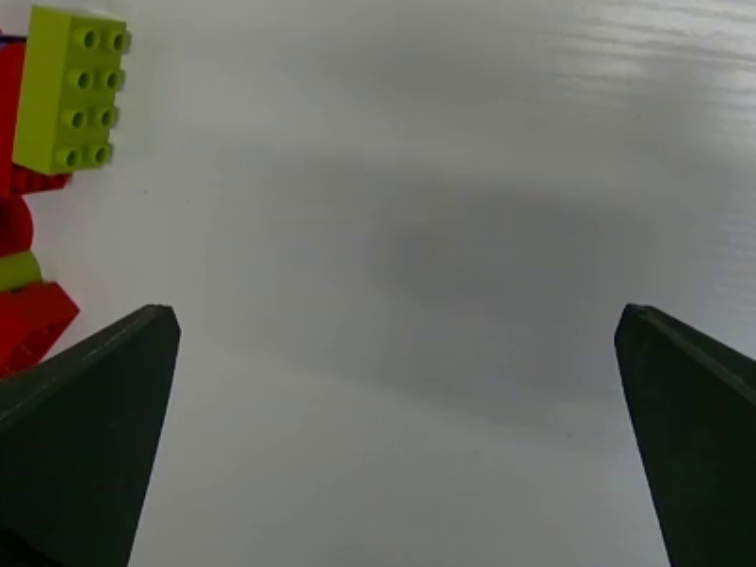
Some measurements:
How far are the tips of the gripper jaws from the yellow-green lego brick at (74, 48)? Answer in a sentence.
The yellow-green lego brick at (74, 48) sits 0.203 m from the gripper's fingertips.
